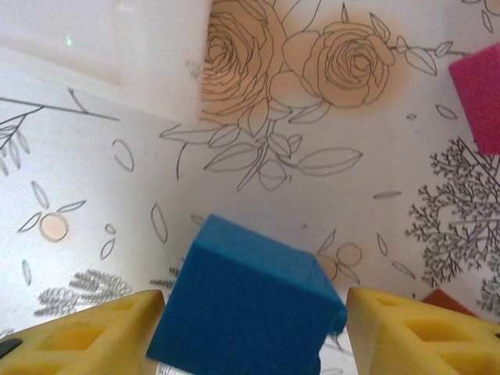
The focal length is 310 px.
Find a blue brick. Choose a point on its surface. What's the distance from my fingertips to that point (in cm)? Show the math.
Where the fingertips would meet: pixel (256, 303), depth ≈ 9.3 cm
Blue brick: pixel (250, 308), depth ≈ 7.3 cm
Ahead = object depth − fingertip depth = 7.3 − 9.3 = -2.0 cm
Right of the fingertips ≈ -0.2 cm
Down from the fingertips ≈ -0.6 cm
Total distance = √(ahead² + right² + down²) = √((-2.0)² + (-0.2)² + (-0.6)²) = 2.1 cm
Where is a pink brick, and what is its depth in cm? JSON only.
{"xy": [480, 94], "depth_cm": 8.9}
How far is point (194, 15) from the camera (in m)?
0.092
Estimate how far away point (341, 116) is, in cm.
9.7
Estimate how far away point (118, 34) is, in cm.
9.3
